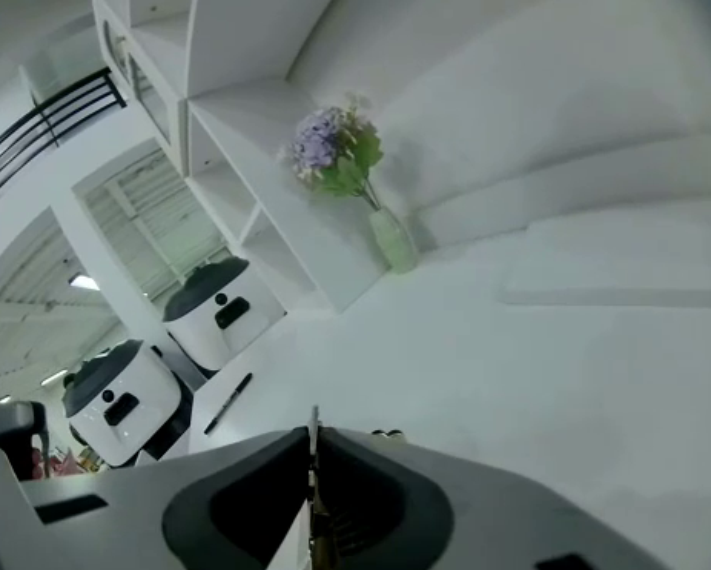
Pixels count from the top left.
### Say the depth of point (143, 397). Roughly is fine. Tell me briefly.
I'd say 65 centimetres.

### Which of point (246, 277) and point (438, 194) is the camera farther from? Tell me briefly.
Probably point (246, 277).

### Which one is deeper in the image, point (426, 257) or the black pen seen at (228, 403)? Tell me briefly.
Point (426, 257) sits farther back.

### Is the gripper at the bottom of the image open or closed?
The gripper appears to be closed, as its two dark fingers meet in the middle.

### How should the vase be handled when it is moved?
Grasp its body gently and keep it upright.

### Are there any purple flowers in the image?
Yes, there are purple flowers in the image.

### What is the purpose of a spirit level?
A spirit level is used to check whether a surface is perfectly horizontal or vertical.

